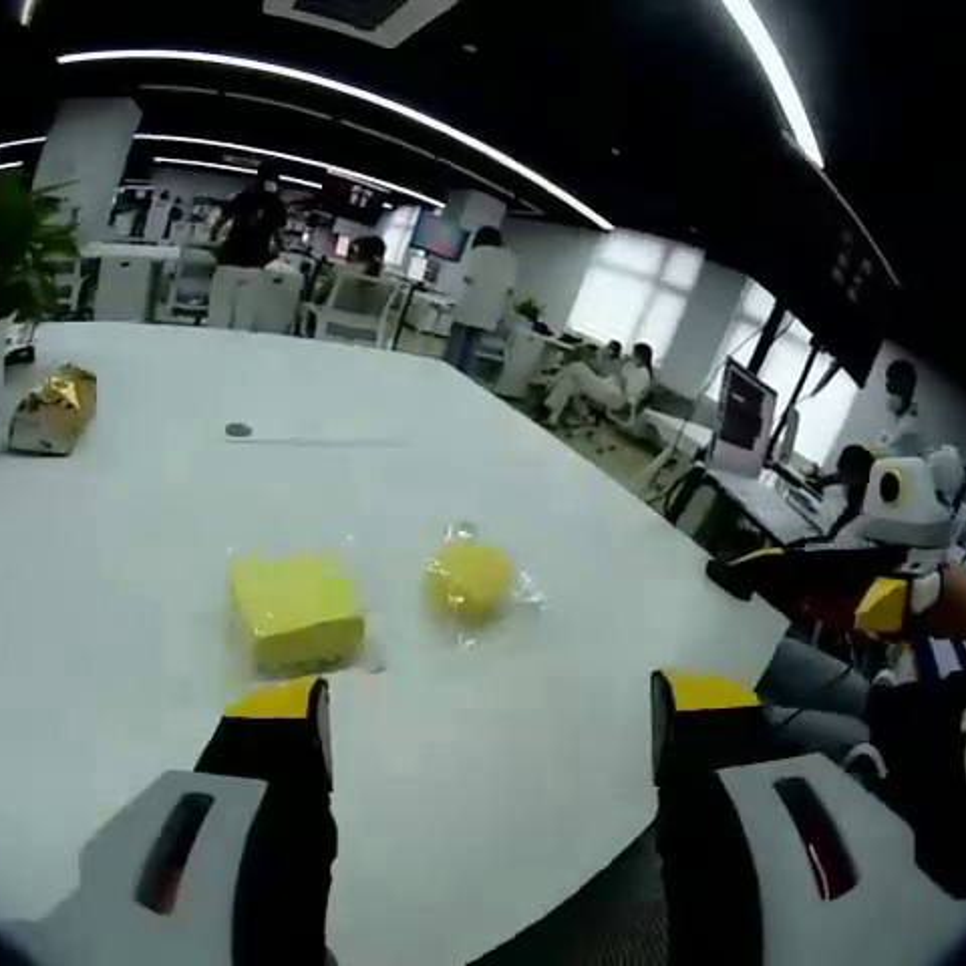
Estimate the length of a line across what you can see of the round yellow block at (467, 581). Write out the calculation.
Physical span ≈ 7.3 cm
Edge pixels: (427, 571), (507, 591)
Apparent span = √((507 − 427)² + (591 − 571)²) = 82 px
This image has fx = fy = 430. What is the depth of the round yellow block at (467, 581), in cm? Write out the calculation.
Depth = focal length × physical span ÷ apparent span = 430 × 7.3 ÷ 82 = 38.3 cm
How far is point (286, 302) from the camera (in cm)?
266.1
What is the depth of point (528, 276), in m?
5.956
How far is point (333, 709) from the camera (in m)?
0.240
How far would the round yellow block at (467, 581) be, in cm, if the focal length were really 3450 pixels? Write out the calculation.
Depth = focal length × physical span ÷ apparent span = 3450 × 7.3 ÷ 82 = 307.1 cm
